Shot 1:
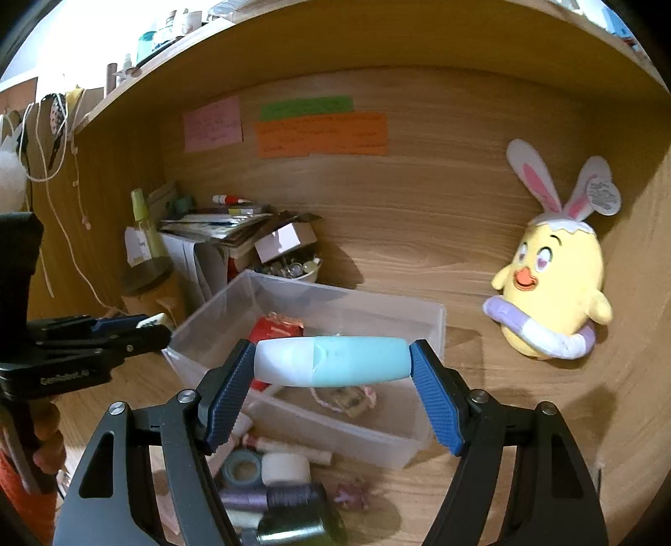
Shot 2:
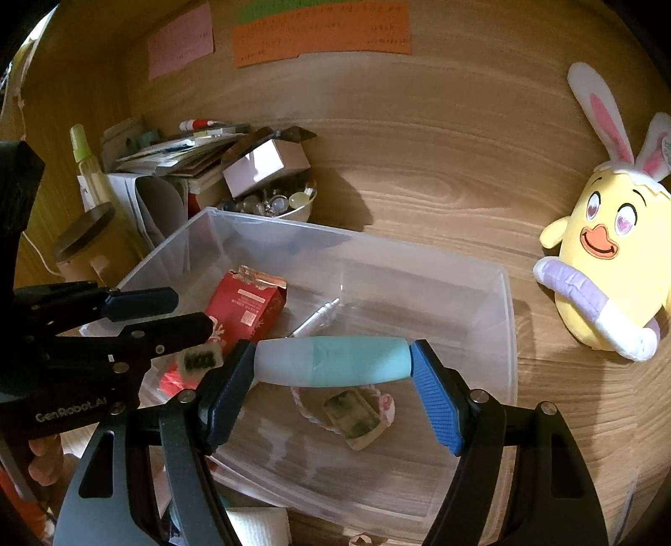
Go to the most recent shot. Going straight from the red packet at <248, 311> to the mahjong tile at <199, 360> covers 55mm.
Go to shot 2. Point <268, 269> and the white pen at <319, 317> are 73mm apart.
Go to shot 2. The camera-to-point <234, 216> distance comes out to 208mm.
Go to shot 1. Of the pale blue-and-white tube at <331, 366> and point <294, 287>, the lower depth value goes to the pale blue-and-white tube at <331, 366>.
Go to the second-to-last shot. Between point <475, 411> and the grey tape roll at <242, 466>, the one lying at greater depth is the grey tape roll at <242, 466>.
